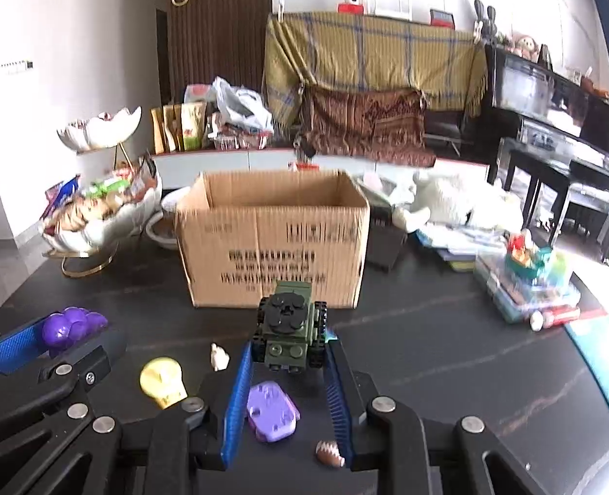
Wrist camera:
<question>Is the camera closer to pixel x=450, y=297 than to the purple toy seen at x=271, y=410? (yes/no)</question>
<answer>no</answer>
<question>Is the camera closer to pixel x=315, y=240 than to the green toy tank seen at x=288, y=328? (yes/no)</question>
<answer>no</answer>
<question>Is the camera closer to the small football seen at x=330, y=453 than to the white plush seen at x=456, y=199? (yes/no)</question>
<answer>yes</answer>
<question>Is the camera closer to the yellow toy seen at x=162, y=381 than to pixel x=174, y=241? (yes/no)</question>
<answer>yes</answer>
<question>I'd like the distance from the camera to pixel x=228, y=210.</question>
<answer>Its depth is about 32.8 cm.</answer>
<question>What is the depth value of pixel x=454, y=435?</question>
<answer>I'd say 6.3 cm.</answer>
